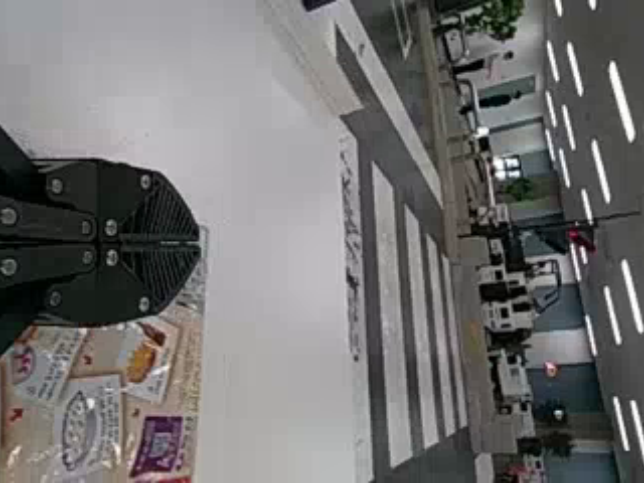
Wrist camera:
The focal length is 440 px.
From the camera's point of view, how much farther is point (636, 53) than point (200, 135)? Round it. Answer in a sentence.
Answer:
Relative to point (200, 135), point (636, 53) is further back by 479 centimeters.
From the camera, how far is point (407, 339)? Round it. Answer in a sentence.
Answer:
By my estimate, point (407, 339) is 365 centimeters from the camera.
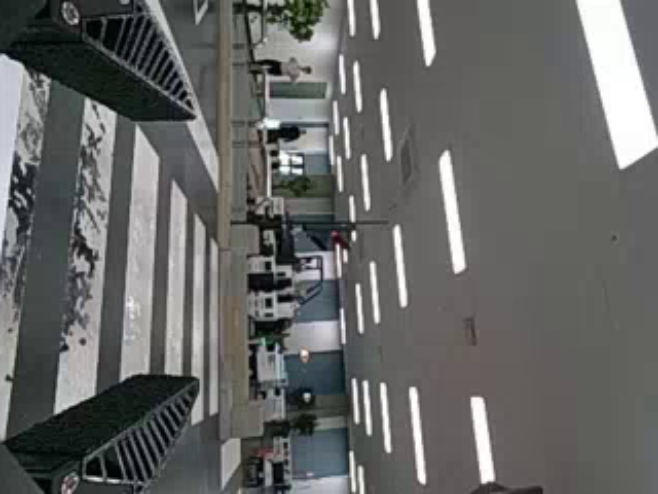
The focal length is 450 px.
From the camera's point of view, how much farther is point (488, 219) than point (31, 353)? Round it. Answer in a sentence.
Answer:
Relative to point (31, 353), point (488, 219) is further back by 170 centimeters.
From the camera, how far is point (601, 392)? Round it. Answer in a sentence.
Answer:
By my estimate, point (601, 392) is 230 centimeters from the camera.
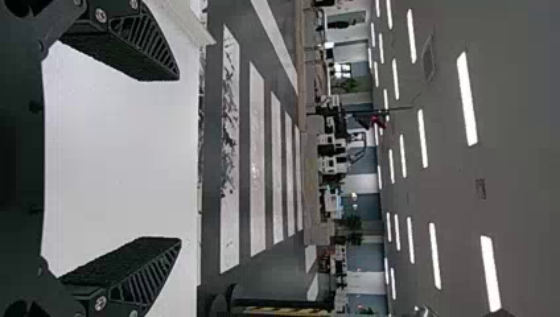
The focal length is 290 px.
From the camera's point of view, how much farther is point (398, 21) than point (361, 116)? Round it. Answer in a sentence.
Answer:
Relative to point (361, 116), point (398, 21) is further back by 122 centimeters.
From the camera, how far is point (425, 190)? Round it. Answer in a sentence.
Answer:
By my estimate, point (425, 190) is 620 centimeters from the camera.
